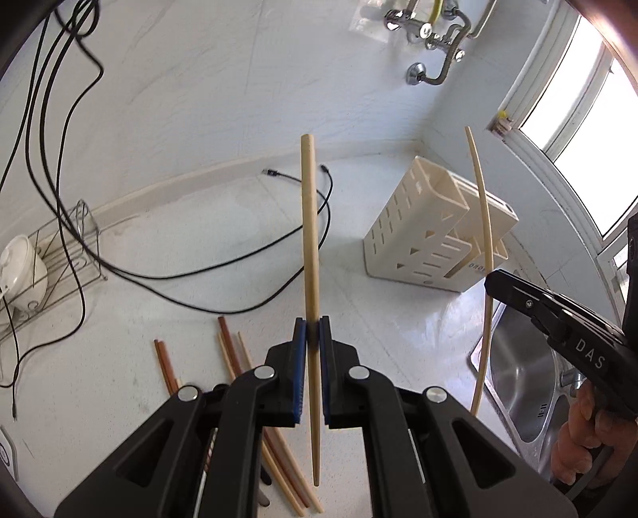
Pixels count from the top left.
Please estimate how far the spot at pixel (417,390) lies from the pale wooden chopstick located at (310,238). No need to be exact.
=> 28 cm
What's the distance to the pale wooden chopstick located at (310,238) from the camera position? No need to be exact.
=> 12 cm
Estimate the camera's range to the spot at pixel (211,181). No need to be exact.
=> 37 cm
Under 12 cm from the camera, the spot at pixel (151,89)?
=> nope
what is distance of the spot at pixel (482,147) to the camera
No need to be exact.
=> 52 cm
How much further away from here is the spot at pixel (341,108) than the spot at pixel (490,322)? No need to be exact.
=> 26 cm
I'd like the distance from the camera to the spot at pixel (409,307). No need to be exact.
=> 35 cm
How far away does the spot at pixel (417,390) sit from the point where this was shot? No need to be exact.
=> 28 cm
